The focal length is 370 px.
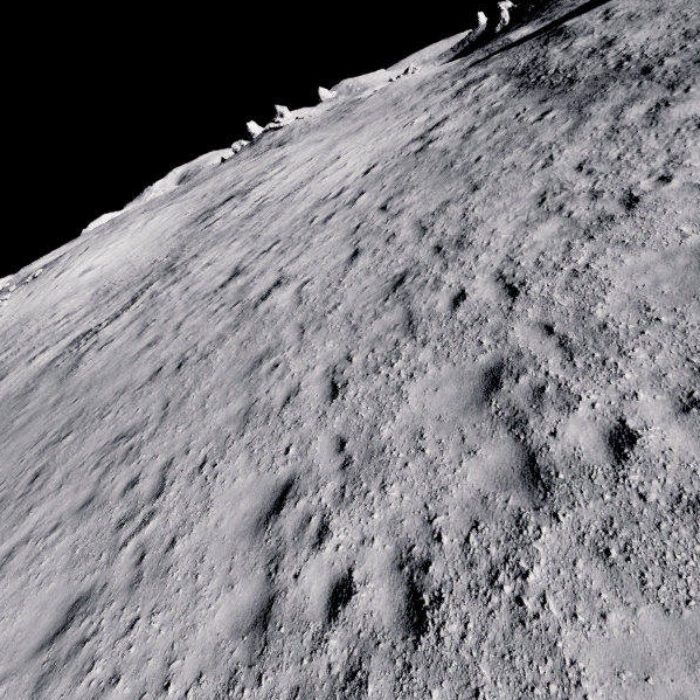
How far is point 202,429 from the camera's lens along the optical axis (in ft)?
28.2

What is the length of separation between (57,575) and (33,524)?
2273 mm

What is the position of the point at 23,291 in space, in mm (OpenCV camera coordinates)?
(-22008, -3920, 25765)

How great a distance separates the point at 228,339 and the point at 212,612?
23.8ft

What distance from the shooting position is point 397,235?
11.3m

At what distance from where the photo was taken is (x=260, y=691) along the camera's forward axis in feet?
14.6

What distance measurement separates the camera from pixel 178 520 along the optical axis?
6.93m

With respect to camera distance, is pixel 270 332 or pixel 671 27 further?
pixel 671 27

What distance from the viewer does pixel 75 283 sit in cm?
2297

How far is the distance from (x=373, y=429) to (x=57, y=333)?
19.2 meters

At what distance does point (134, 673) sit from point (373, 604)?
366cm

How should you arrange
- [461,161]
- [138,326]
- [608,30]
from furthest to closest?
1. [608,30]
2. [138,326]
3. [461,161]

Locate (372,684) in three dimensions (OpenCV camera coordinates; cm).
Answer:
(25, 368, 402)

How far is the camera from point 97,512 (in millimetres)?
8078

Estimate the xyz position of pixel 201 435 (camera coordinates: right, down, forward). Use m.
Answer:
(-3.34, 1.93, 8.45)

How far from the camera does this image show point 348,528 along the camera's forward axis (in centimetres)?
542

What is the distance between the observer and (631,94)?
36.9 ft

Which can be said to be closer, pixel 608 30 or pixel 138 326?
pixel 138 326

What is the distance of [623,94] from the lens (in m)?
11.5

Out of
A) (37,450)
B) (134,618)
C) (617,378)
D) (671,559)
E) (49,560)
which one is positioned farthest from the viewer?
(37,450)

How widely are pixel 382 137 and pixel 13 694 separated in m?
23.1

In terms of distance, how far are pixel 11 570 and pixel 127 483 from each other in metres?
2.81

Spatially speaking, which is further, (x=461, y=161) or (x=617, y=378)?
(x=461, y=161)
